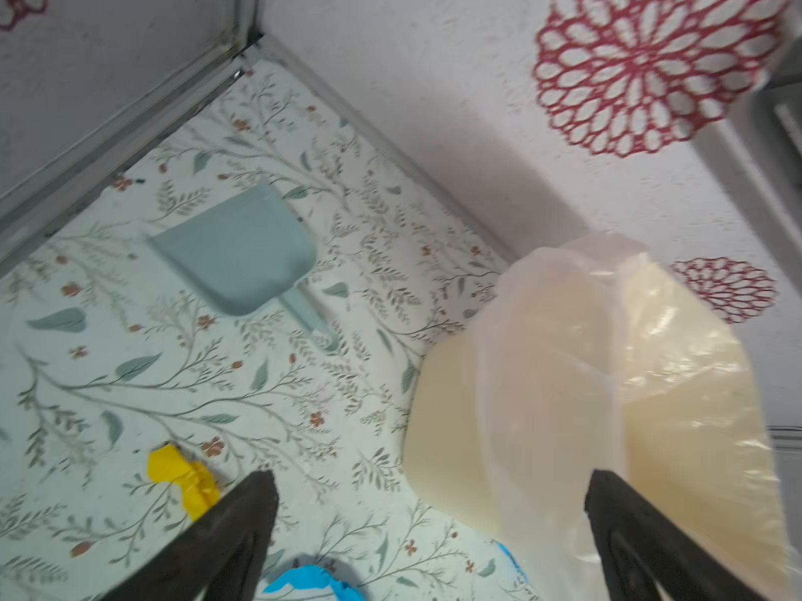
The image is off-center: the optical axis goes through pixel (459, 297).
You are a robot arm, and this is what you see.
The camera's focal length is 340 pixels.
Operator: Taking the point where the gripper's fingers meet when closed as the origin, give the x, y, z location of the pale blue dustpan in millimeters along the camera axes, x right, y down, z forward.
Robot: (-199, -98, 258)
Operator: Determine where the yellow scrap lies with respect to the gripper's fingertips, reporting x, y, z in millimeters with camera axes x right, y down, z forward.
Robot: (-208, 84, 186)
